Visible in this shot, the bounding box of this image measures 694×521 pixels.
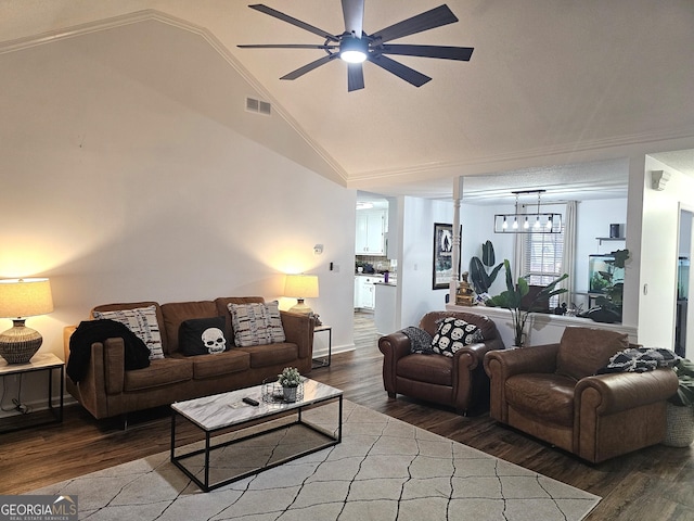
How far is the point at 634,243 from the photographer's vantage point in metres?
4.12

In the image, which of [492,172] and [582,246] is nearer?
[492,172]

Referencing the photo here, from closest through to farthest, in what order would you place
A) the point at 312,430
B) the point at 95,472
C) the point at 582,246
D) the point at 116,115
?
the point at 95,472 < the point at 312,430 < the point at 116,115 < the point at 582,246

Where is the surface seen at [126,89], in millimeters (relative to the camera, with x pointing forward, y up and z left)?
(4551, 1673, 2162)

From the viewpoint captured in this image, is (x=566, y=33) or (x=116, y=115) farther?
(x=116, y=115)

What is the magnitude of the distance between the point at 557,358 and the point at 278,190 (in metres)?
3.68

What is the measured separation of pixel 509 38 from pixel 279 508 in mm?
3759

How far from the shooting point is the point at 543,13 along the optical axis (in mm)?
3400

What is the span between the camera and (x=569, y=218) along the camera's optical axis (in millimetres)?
8133

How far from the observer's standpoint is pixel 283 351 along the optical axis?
4.89 meters

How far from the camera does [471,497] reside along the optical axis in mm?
2869

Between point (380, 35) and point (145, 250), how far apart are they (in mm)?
3308

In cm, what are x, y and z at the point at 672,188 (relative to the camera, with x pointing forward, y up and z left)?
(482, 75, -338)

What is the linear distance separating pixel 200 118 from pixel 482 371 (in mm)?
3927

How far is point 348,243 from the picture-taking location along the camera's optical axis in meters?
6.70

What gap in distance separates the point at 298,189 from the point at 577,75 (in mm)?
3439

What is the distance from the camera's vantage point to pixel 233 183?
17.8 ft

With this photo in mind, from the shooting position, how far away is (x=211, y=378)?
431cm

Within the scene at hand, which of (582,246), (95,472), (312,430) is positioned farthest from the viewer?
(582,246)

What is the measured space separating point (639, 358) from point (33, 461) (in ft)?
14.7

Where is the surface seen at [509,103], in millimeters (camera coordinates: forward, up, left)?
(4328, 1460, -1511)

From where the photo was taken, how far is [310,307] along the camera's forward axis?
6137mm

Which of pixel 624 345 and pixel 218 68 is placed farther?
pixel 218 68
